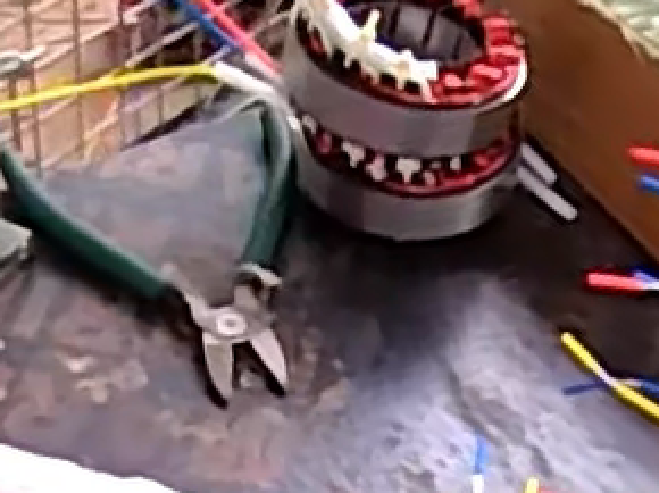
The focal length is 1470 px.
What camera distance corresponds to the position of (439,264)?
1.859 ft

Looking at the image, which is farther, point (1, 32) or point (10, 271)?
point (1, 32)

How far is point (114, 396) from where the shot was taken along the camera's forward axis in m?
0.50

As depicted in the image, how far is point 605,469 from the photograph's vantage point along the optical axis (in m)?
0.49

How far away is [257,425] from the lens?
49.6 centimetres

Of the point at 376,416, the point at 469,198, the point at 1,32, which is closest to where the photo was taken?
the point at 376,416

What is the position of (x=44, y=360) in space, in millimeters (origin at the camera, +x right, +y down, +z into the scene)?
(-98, 39, 514)

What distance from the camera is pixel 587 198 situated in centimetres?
58.9

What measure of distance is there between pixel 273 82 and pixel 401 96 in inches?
2.37

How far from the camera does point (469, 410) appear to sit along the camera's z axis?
0.51 metres

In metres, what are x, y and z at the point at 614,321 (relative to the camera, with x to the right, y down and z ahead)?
(0.107, 0.028, 0.546)

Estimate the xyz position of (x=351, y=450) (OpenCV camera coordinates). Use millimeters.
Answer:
(7, 68, 486)

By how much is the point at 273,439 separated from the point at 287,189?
12.4 cm

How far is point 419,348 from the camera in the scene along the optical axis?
53.1cm

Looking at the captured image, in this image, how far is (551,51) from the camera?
1.953 feet

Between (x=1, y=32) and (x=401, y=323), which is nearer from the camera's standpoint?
(x=401, y=323)

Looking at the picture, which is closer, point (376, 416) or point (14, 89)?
point (376, 416)

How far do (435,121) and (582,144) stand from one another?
0.328ft

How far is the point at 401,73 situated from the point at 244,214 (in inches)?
3.98

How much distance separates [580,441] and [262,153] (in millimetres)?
191

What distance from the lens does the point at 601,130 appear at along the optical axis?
58.8 cm

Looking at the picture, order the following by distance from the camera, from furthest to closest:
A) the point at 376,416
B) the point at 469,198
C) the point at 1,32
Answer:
1. the point at 1,32
2. the point at 469,198
3. the point at 376,416

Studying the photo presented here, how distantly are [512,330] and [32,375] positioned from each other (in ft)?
0.56
